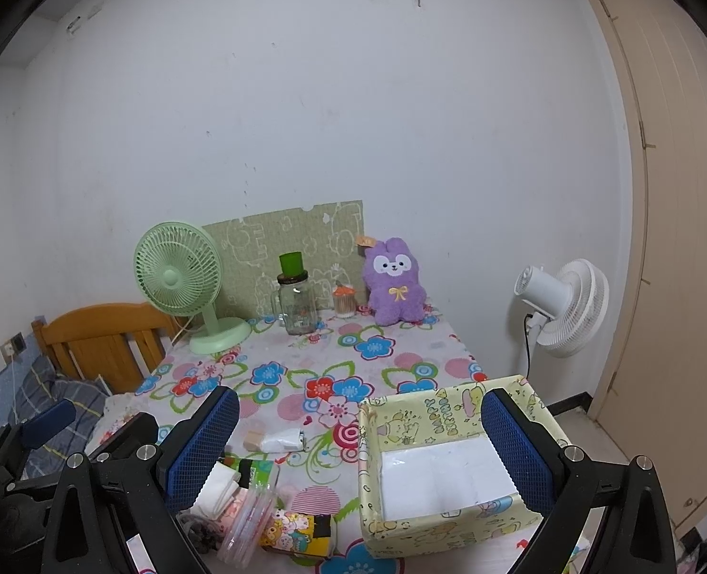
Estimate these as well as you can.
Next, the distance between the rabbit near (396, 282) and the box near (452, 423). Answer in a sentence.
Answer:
That's roughly 0.406 meters.
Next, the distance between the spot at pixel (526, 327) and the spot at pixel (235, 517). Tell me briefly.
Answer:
0.796 meters or so.
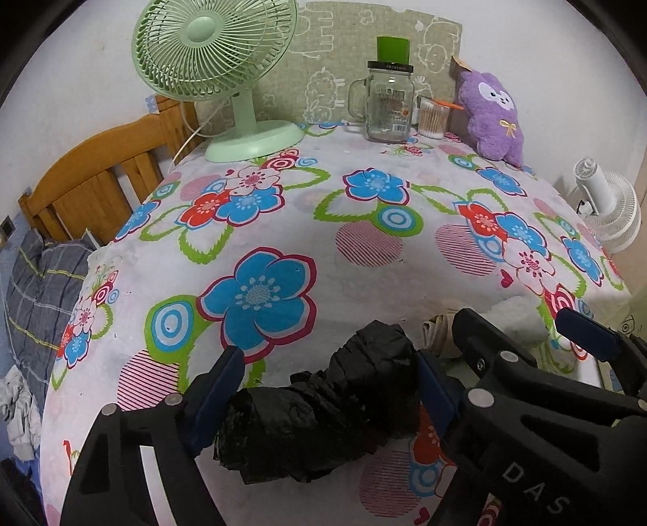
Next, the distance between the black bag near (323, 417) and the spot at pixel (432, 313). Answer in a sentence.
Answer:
That's roughly 0.100 meters.
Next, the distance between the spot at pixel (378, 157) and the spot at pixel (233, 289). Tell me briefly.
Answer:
0.264 meters or so.
